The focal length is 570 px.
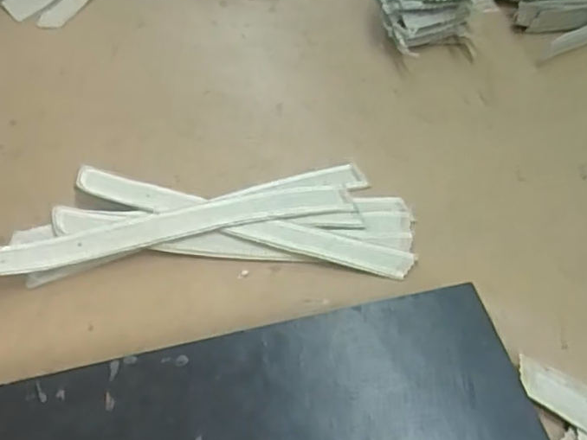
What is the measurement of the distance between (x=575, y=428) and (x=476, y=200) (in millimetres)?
128

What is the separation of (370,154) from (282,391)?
0.549ft

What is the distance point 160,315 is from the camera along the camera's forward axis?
281 mm

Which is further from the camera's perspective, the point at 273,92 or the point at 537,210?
the point at 273,92

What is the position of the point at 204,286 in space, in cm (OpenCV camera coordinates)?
(-4.5, 3.4, 29.2)

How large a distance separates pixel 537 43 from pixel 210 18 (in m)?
0.243

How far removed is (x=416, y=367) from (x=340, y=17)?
0.292m

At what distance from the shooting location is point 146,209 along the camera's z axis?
31.1 centimetres

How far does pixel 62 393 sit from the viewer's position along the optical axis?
234 millimetres

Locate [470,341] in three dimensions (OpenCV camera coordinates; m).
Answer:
(0.078, 0.053, 0.251)

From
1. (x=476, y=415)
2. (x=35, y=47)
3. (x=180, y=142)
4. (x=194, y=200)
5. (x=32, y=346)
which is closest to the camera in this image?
(x=476, y=415)

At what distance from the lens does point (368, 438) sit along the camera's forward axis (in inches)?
8.76

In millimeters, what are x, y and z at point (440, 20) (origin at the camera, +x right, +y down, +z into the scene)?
(102, -139, 400)

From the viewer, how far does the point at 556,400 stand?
9.79 inches

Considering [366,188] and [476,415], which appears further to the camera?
[366,188]

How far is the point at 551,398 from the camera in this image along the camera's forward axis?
0.249 metres

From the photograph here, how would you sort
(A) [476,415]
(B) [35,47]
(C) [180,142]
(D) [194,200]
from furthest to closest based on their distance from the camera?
(B) [35,47] > (C) [180,142] > (D) [194,200] > (A) [476,415]

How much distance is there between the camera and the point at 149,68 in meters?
0.402

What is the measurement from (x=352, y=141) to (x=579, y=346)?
17.0 cm

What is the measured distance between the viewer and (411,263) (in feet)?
0.980

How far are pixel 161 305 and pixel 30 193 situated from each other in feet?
0.370

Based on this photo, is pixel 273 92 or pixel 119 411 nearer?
pixel 119 411

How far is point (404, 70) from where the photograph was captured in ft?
1.311
